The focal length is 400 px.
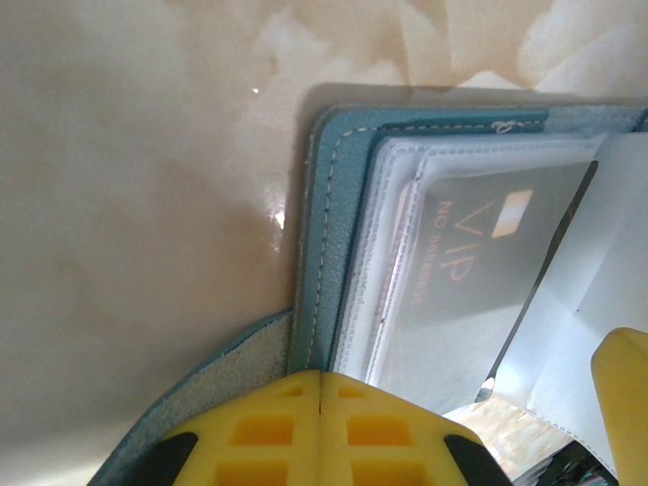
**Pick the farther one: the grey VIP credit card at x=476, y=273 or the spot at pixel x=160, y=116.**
grey VIP credit card at x=476, y=273

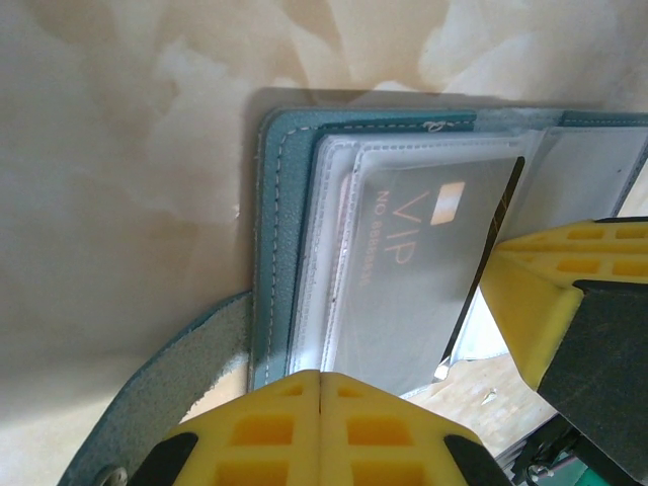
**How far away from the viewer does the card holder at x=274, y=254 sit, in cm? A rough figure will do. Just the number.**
9

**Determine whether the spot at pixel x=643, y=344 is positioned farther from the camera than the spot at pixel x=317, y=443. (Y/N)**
Y

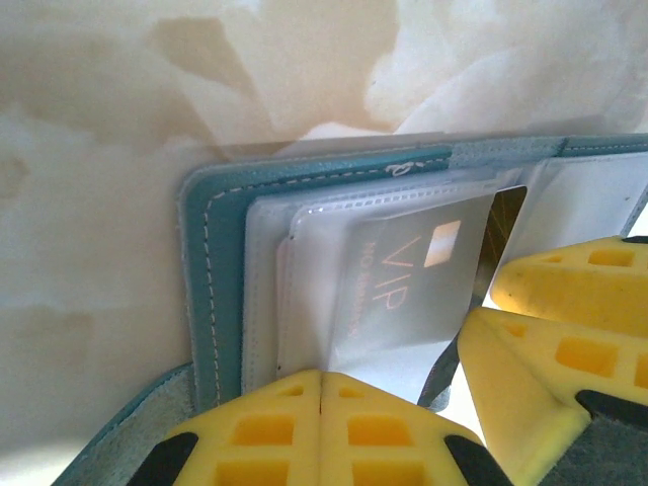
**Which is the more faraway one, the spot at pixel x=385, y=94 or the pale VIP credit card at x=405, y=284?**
pale VIP credit card at x=405, y=284

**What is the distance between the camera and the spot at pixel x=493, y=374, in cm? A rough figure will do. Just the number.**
9

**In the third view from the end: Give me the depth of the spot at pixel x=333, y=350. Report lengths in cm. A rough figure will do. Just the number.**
9

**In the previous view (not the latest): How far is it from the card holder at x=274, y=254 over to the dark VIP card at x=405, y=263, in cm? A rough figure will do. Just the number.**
4

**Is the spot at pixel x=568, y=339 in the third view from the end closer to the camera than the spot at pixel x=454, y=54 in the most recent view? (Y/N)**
N

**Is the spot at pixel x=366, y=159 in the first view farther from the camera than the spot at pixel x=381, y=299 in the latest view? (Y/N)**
N

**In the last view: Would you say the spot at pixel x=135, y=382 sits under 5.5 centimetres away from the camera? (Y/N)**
N

